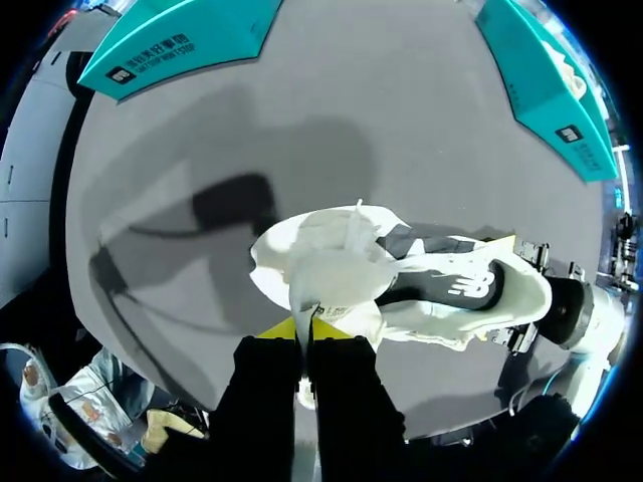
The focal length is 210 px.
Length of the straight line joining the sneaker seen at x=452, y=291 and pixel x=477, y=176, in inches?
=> ~6.0 in
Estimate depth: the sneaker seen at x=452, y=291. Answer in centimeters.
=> ~17.0 cm
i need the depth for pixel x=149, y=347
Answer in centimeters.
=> ~27.3 cm
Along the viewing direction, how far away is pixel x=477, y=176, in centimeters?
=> ~20.1 cm
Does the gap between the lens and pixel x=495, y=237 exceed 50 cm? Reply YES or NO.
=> NO
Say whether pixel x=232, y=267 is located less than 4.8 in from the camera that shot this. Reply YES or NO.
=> NO
